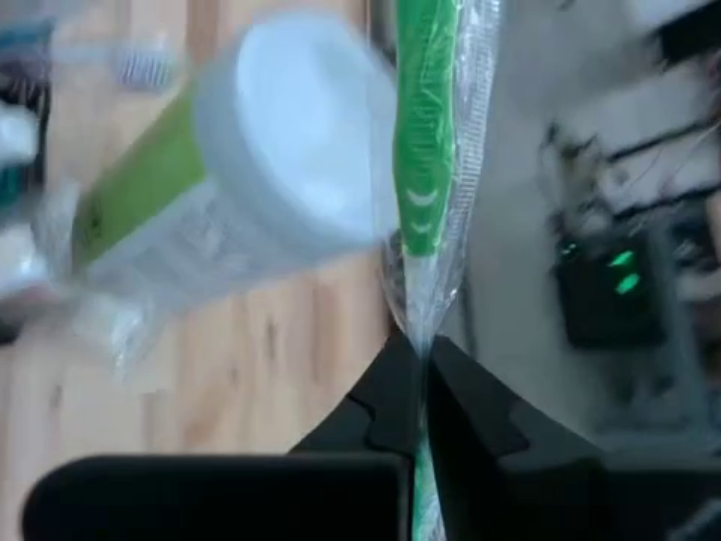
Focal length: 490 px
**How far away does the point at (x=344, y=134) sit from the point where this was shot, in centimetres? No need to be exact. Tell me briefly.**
From where the picture was taken, the point at (x=344, y=134) is about 21 centimetres away.

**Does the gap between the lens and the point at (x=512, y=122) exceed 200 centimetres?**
Yes.

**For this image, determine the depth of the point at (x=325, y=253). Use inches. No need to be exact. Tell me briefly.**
Seen from the camera, the point at (x=325, y=253) lies at a depth of 8 inches.

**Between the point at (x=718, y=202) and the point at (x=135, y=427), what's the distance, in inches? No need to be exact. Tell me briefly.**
Straight-line distance, the point at (x=718, y=202) to the point at (x=135, y=427): 132 inches.

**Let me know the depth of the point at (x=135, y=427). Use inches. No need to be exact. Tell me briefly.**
The distance between the lens and the point at (x=135, y=427) is 13 inches.

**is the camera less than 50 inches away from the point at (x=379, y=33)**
Yes.

